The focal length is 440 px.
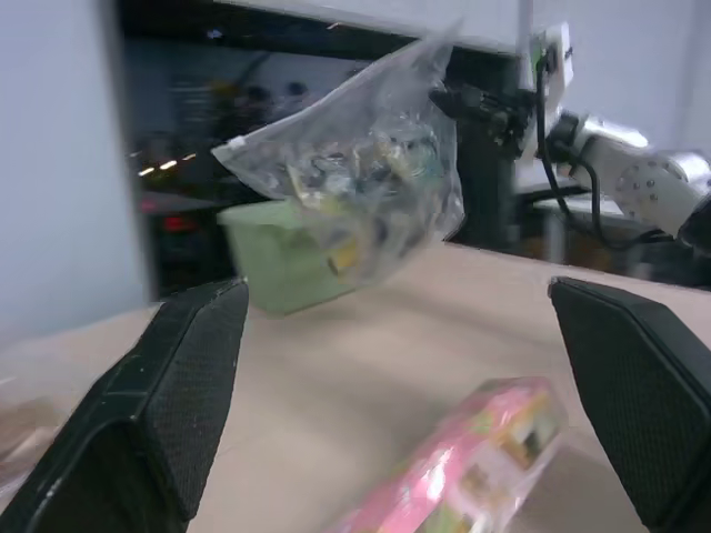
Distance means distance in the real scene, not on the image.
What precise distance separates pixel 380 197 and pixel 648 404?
356mm

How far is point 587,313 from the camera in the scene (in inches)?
3.34

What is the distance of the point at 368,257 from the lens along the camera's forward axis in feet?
1.451

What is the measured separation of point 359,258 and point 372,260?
0.015m

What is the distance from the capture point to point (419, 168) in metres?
0.412

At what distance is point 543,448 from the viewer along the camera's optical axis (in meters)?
0.292

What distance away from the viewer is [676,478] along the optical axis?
62 millimetres

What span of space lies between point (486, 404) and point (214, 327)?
0.254m

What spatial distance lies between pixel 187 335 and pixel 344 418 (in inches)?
13.57

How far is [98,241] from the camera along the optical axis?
0.759 metres

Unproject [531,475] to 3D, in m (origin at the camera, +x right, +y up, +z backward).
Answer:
(0.111, -0.133, -0.276)

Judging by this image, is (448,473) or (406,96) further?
(406,96)

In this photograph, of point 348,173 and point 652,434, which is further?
point 348,173

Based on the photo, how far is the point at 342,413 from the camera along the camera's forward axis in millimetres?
397

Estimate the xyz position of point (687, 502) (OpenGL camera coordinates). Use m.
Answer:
(0.047, -0.034, -0.062)

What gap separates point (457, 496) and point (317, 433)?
0.531ft

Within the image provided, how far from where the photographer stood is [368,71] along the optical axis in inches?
14.68

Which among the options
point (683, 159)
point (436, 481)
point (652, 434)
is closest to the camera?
point (652, 434)

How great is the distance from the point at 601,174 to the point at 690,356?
35.9 centimetres

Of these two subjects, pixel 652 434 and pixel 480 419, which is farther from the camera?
pixel 480 419

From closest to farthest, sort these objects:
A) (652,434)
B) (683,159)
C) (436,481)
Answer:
1. (652,434)
2. (436,481)
3. (683,159)

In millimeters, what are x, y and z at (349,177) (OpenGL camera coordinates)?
(-6, 83, -401)

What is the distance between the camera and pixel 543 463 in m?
0.287
